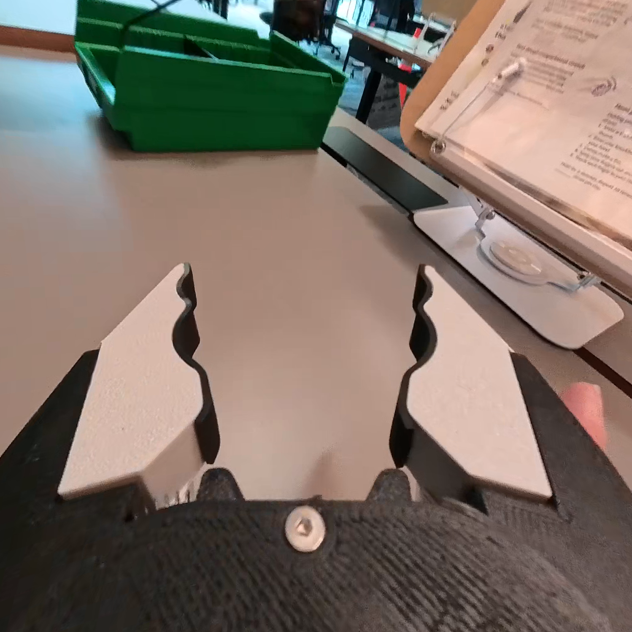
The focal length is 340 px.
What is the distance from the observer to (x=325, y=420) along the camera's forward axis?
0.718ft

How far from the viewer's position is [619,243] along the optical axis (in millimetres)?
255

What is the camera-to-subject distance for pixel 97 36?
404 millimetres

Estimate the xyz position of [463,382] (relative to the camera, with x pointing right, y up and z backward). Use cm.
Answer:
(3.4, -1.5, -8.1)

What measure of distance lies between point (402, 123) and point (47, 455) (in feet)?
1.285

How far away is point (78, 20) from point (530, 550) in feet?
1.994

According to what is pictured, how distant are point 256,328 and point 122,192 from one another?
200 mm

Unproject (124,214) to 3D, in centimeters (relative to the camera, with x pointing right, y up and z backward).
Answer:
(-17.3, 9.2, -29.2)

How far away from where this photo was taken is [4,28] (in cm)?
45.3

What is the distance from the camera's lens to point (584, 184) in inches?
10.23

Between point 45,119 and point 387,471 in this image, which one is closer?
point 387,471

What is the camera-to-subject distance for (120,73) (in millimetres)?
295

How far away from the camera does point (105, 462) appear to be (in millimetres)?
63

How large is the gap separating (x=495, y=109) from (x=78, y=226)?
1.219ft

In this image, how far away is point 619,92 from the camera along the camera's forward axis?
9.96 inches

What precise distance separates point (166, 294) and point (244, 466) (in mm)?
120

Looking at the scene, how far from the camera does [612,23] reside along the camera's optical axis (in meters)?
0.254

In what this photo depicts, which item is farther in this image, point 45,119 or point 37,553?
point 45,119

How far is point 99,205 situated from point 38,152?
0.106 metres

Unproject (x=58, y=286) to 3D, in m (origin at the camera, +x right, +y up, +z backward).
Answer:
(-0.179, 0.022, -0.228)
